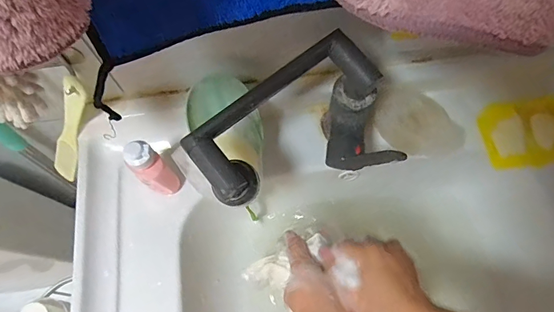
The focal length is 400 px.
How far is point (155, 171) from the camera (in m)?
0.456
